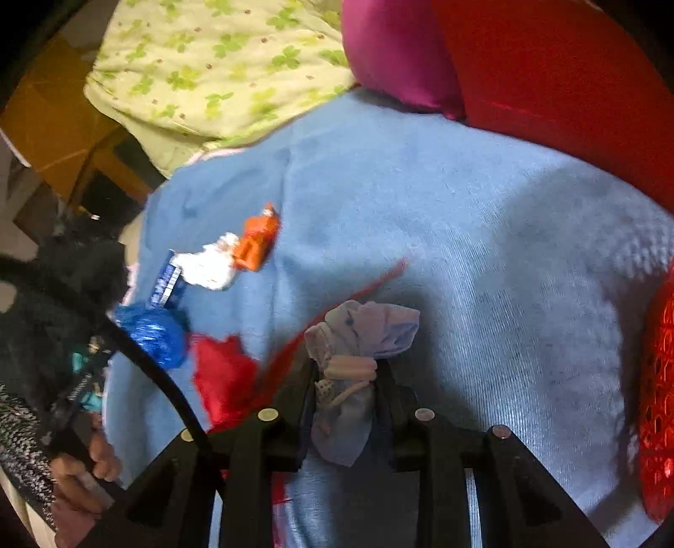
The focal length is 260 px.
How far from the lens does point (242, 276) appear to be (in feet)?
0.741

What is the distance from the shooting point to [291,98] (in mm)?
535

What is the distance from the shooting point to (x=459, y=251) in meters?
0.139

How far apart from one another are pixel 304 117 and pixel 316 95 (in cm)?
16.6

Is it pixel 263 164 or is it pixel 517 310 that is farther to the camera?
pixel 263 164

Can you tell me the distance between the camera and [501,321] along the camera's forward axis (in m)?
0.109

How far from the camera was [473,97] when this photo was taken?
0.150 metres

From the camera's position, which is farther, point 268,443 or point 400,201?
point 400,201

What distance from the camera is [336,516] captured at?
0.095 metres

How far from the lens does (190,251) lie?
355 mm

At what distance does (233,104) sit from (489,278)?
0.810m

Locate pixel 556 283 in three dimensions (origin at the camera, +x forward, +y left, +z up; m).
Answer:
(0.099, -0.113, 0.007)

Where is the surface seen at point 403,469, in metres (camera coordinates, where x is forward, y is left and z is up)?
(0.064, -0.019, -0.053)

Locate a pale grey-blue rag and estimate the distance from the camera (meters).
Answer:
(362, 333), 0.111 meters

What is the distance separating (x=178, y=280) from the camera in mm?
302

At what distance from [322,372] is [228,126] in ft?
2.580

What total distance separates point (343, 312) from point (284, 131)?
1.632 feet

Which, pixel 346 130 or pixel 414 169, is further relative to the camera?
pixel 346 130
